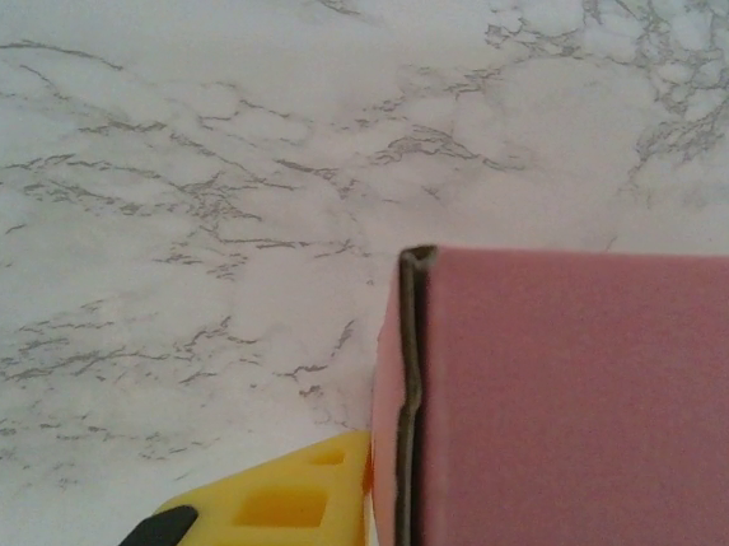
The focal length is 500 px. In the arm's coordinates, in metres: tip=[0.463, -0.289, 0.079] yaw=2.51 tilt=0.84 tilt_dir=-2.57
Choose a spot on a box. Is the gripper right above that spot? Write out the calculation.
Box: pixel (582, 419)
Spot straight below the gripper: (388, 458)
Offset right in the picture ≈ 0.002 m
Offset up in the picture ≈ 0.006 m
Picture right, in the arm's axes = (cos(yaw), sin(yaw)) = (cos(2.51), sin(2.51)) = (-0.807, 0.590)
Picture up, in the arm's axes = (-sin(yaw), cos(yaw)) = (-0.590, -0.807)
Move = offset right · picture right + offset up · picture up = 0.002 · (-0.807, 0.590) + 0.006 · (-0.590, -0.807) = (-0.005, -0.004) m
Goal = tip + move = (0.463, -0.289) + (-0.005, -0.004) = (0.458, -0.293) m
Distance to move = √((-0.005)² + (-0.004)²) = 0.006 m
Lined up (within 0.02 m)? 0.006 < 0.02, so yes
